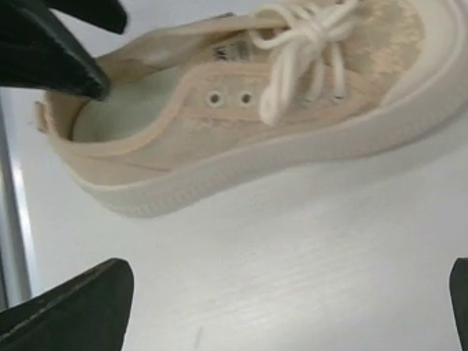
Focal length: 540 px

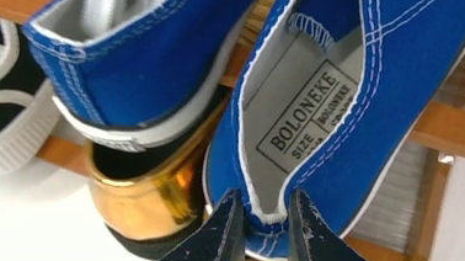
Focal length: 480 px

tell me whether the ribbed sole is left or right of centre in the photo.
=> left
